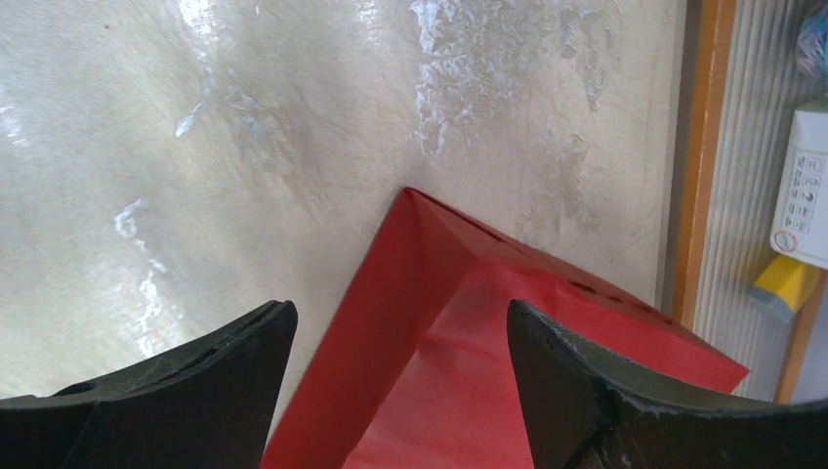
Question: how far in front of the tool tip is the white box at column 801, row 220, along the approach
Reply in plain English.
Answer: The forward distance from the fingertips along the tool axis to the white box at column 801, row 220 is 0.131 m.

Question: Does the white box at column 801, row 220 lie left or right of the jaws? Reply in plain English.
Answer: To bring the tool in line with the white box at column 801, row 220, nudge it right.

